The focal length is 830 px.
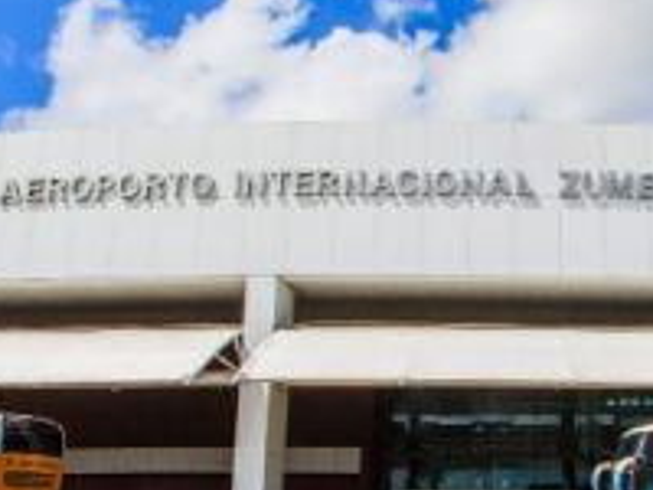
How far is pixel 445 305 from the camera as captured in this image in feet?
91.4

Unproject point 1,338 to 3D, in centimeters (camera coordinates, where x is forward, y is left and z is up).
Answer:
(2793, 950, -312)

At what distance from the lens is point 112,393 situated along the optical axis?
32.4m

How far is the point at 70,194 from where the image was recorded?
92.8 feet

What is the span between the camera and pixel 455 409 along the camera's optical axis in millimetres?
30092

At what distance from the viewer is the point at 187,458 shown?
30958 millimetres

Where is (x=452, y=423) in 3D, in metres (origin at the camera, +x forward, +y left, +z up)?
(30.02, -4.84, -6.67)

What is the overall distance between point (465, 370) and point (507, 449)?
896cm

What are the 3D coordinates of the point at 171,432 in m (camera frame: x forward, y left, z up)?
(31.49, 5.30, -7.05)

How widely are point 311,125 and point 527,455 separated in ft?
44.8

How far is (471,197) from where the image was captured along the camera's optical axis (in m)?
25.4

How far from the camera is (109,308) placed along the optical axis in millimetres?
30765

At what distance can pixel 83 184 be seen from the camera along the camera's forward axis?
2832 cm

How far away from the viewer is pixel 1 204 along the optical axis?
1134 inches
